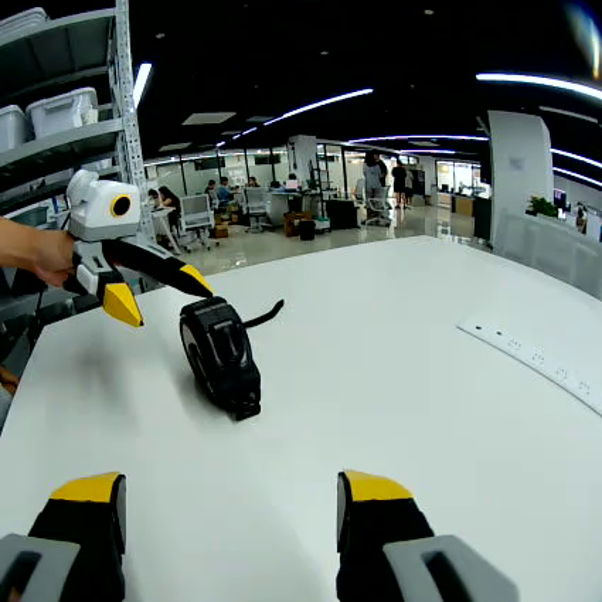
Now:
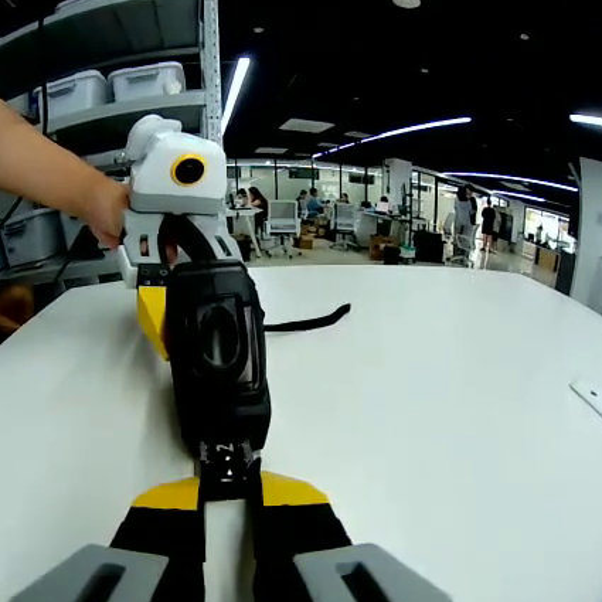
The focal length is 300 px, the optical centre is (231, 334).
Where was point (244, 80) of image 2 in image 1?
[145, 86]
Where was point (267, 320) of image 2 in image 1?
hidden
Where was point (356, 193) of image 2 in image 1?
[263, 174]
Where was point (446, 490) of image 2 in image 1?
[364, 401]
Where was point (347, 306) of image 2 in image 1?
[281, 302]
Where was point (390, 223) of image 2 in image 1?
[301, 198]
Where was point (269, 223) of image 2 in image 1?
[184, 219]
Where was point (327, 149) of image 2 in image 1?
[231, 136]
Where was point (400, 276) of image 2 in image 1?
[316, 264]
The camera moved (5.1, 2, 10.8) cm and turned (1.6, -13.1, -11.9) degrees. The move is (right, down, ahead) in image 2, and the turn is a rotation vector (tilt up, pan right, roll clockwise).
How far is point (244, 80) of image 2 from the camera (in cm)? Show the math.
Match in image 1: (145, 86)
Lens distortion: too large to triangulate
Depth by eye: about 251.4 cm
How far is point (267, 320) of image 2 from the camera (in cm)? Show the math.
Match in image 1: hidden, so can't triangulate
Depth by eye: about 29.3 cm
